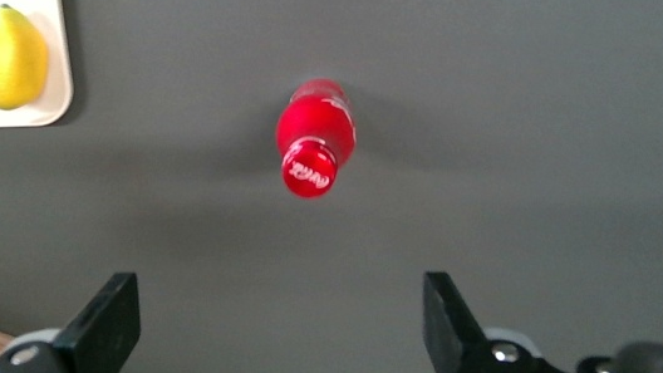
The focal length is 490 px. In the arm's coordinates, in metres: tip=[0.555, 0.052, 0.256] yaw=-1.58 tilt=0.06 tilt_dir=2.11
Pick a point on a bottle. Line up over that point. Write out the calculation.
Bottle: pixel (313, 148)
Going straight down, the gripper lands at: (312, 128)
Error right in the picture ≈ 0.010 m
Error up in the picture ≈ 0.025 m (measured parallel to the ground, though from here the point appears below the landing spot)
Picture right, in the arm's axes = (cos(yaw), sin(yaw)) = (cos(-1.58), sin(-1.58)) = (-0.009, -1.000)
Picture up, in the arm's axes = (-sin(yaw), cos(yaw)) = (1.000, -0.009)
Move = error right × picture right + error up × picture up = 0.010 × (-0.009, -1.000) + 0.025 × (1.000, -0.009) = (0.025, -0.010) m
Target = tip + move = (0.555, 0.052) + (0.025, -0.010) = (0.580, 0.042) m
Distance to move = √(0.025² + (-0.010)²) = 0.027 m
Lined up before moving (within 0.02 m)? 0.027 ≥ 0.02, so no
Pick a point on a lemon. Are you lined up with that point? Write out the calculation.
Lemon: pixel (8, 54)
Going straight down, the gripper lands at: (312, 128)
Error right in the picture ≈ -0.231 m
Error up in the picture ≈ 0.069 m
Picture right, in the arm's axes = (cos(yaw), sin(yaw)) = (cos(-1.58), sin(-1.58)) = (-0.009, -1.000)
Picture up, in the arm's axes = (-sin(yaw), cos(yaw)) = (1.000, -0.009)
Move = error right × picture right + error up × picture up = -0.231 × (-0.009, -1.000) + 0.069 × (1.000, -0.009) = (0.071, 0.230) m
Target = tip + move = (0.555, 0.052) + (0.071, 0.230) = (0.626, 0.282) m
Distance to move = √(0.071² + 0.230²) = 0.241 m
Lined up (within 0.02 m)? 0.241 ≥ 0.02, so no
